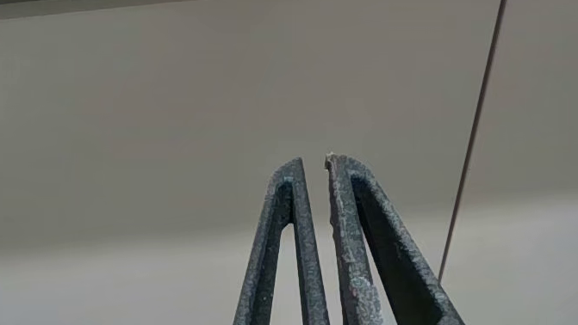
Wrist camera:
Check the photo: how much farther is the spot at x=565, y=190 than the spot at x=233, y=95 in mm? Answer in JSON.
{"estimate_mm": 84}
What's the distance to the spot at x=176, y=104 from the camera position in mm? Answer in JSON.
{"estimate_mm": 272}
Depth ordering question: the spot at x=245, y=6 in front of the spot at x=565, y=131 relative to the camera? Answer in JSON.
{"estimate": true}
